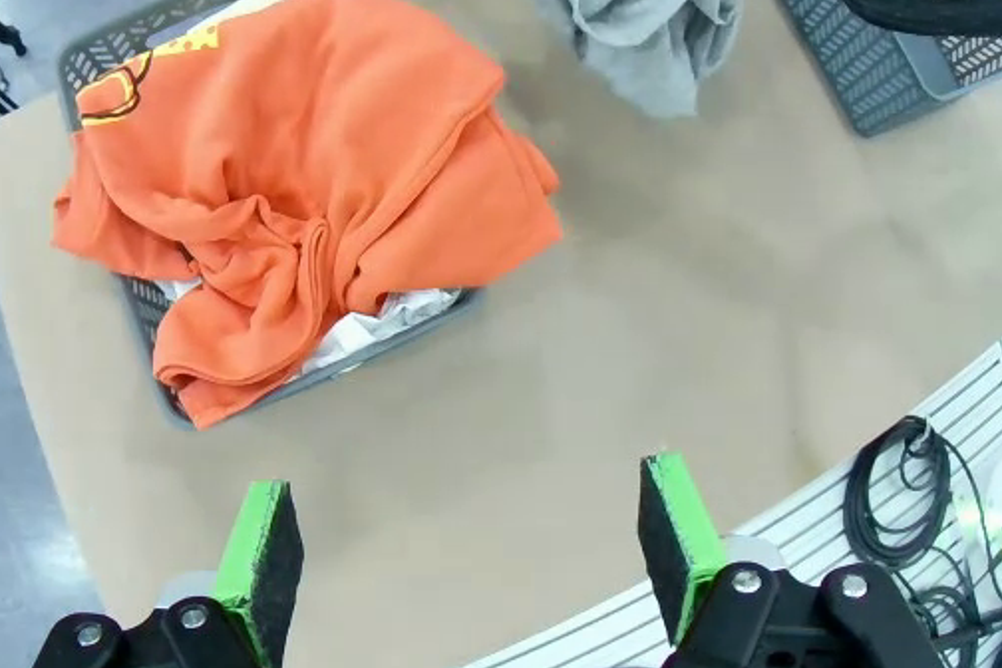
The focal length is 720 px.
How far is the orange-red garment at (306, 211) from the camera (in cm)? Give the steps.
True size ~ 22.5 cm
Edges: (207, 23), (375, 341)
Apparent size = sqrt((375 - 207)**2 + (341 - 23)**2) = 360 px
Depth = focal length * true size / apparent size = 720 * 22.5 / 360 = 45.0 cm
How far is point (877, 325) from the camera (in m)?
0.60
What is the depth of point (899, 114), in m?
0.57
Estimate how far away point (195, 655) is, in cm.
9.0
